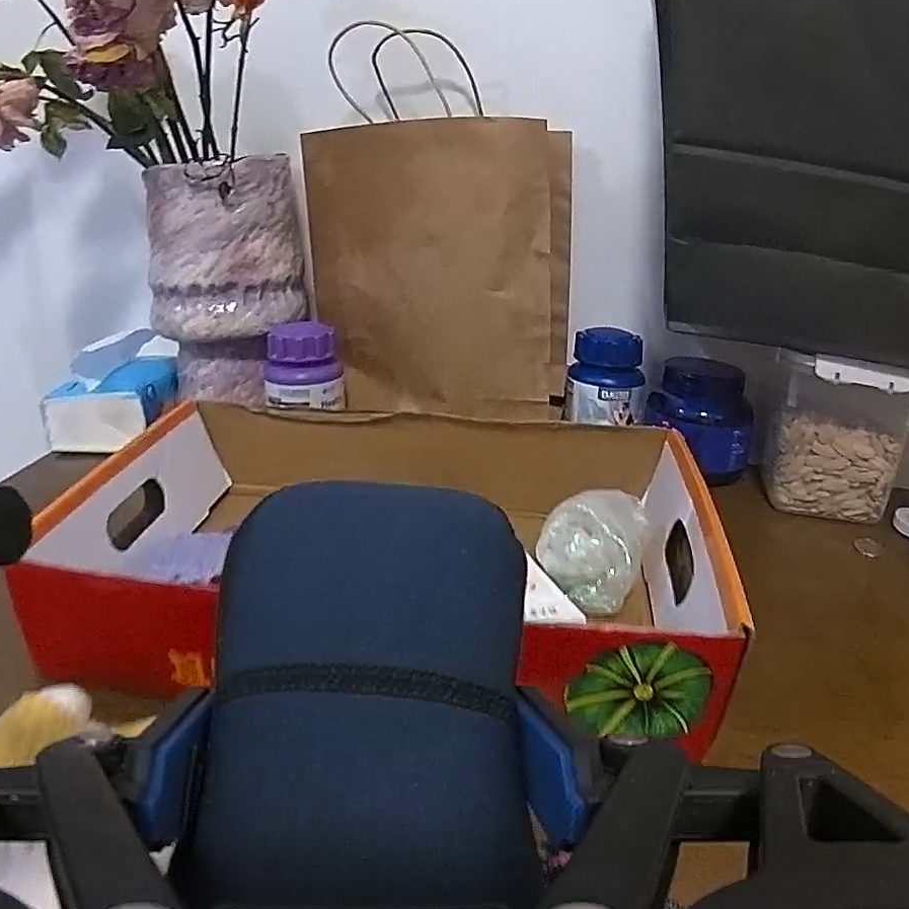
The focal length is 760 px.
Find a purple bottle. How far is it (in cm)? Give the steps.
Location: (301, 353)
Edge pixels: (266, 365), (342, 365)
Apparent size = 342 - 266 = 76 px
True size ≈ 5.9 cm
Depth = focal length * true size / apparent size = 760 * 5.9 / 76 = 59.0 cm
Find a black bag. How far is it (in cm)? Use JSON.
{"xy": [836, 52], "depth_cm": 34.0}
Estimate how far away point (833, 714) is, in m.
0.31
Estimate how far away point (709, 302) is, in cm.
44.3
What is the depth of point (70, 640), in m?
0.34
